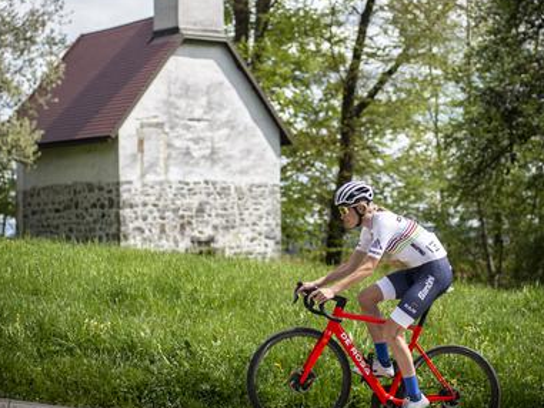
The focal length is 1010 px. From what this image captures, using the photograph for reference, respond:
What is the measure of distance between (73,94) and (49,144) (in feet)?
6.37

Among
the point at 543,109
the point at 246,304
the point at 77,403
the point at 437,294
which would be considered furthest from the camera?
the point at 543,109

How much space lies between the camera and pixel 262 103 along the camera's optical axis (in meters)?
26.0

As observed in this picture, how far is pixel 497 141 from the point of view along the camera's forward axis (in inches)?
806

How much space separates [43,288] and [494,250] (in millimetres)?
25594

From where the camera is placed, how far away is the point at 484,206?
2338cm

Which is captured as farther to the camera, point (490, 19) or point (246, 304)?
point (490, 19)

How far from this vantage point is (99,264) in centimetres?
1217

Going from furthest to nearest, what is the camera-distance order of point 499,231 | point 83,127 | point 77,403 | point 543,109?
point 499,231 → point 83,127 → point 543,109 → point 77,403

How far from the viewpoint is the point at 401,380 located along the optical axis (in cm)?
678

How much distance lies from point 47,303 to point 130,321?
130 cm

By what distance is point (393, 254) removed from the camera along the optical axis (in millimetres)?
6406

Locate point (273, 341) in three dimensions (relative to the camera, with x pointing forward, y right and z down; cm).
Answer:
(676, 1, 92)

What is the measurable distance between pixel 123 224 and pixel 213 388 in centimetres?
1607

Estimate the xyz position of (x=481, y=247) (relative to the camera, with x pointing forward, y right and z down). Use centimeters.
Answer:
(3542, 740, 154)

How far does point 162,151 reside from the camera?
24.4 metres

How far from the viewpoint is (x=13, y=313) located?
9.67 m

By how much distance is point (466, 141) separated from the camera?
69.4 ft

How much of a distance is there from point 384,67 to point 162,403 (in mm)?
21797

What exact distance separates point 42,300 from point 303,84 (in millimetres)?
18868

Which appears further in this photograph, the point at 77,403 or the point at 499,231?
the point at 499,231

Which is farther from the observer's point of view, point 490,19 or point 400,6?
point 400,6

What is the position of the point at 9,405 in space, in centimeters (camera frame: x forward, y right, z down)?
(673, -172, 132)
